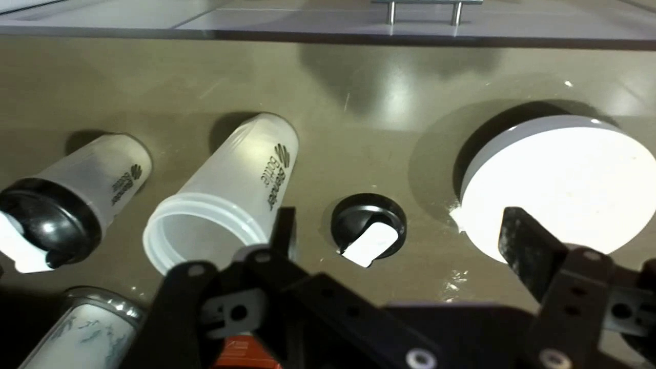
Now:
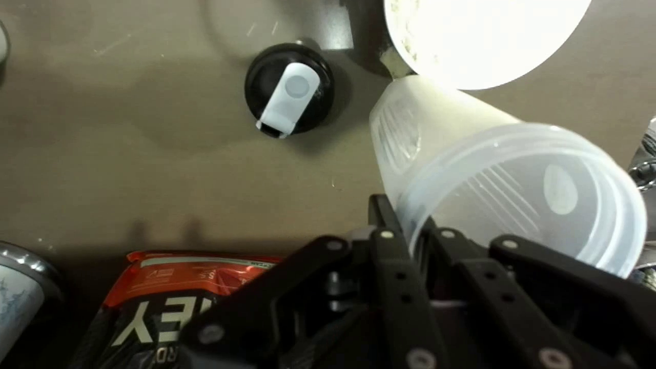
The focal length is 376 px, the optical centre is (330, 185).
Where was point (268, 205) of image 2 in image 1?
hidden
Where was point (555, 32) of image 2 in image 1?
[613, 239]
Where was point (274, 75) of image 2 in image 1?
[359, 220]
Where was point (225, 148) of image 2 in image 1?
[306, 255]
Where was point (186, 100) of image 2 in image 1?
hidden
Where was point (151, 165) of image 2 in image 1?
hidden
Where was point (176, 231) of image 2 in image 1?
hidden
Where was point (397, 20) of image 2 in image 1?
[473, 214]
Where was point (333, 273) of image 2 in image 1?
on the gripper
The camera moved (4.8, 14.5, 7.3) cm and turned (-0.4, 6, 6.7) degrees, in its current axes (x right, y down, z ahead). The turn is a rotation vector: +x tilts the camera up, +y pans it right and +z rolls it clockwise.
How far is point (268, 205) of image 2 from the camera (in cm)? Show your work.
Match in image 1: hidden, so can't triangulate
Depth by eye ≈ 49.9 cm
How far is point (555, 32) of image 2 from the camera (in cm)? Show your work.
Match in image 1: (613, 239)
Lens distortion: small
With the camera's turn undone = (613, 239) rotated by (0.4, -6, -6.7) degrees = (559, 204)
Shift in y = 204 − 32 = 172 px
Pixels from centre = 204 − 185 = 19 px
Depth = (focal length × move down − pixels from centre × move ahead) / shift = (376 × 14.5 − 19 × 7.3) / 172 = (5452 − 138.7) / 172 = 5313.3 / 172 = 30.9 cm
